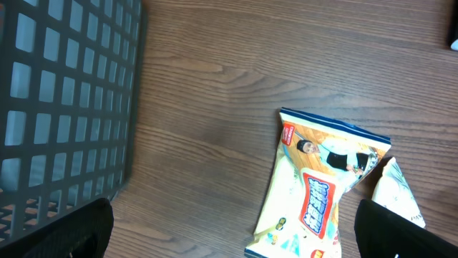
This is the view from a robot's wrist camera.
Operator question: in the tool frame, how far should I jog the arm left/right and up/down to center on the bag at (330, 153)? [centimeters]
12.5 right, 8.0 down
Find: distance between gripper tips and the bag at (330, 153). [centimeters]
22.9
